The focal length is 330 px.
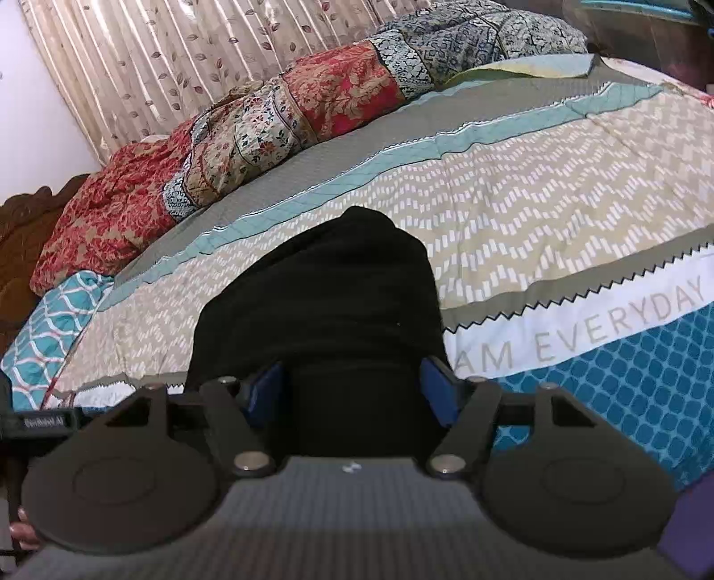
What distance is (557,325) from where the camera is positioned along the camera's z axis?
176 mm

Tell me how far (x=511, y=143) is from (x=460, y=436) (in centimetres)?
39.0

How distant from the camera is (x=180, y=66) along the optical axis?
3.064 ft

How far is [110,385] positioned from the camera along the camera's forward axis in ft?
1.087

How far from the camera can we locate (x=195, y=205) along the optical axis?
661mm

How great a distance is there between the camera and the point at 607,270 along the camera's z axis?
0.180 metres

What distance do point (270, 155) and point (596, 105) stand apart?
60.4 centimetres

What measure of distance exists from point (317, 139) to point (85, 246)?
2.172 feet

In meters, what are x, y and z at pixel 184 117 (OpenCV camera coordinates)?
(-0.673, -0.686, 1.066)

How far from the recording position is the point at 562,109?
1.185 feet

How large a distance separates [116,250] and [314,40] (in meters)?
1.024

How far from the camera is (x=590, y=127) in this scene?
0.305 meters

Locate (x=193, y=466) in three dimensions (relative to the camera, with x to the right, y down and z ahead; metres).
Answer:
(-0.030, 0.034, 0.051)

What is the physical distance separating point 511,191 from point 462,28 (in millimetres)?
570

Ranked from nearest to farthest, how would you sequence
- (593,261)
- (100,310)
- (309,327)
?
1. (309,327)
2. (593,261)
3. (100,310)

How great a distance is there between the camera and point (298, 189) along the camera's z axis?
0.505 meters

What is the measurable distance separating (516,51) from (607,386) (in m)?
0.718

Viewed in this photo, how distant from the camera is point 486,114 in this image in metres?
0.426

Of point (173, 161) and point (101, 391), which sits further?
point (173, 161)

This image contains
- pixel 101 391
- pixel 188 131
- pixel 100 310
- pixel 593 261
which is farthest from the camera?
pixel 188 131

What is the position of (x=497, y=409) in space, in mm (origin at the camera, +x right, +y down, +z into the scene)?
(37, 30, 74)

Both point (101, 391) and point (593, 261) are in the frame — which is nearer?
point (593, 261)

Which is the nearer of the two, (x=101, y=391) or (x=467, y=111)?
(x=101, y=391)
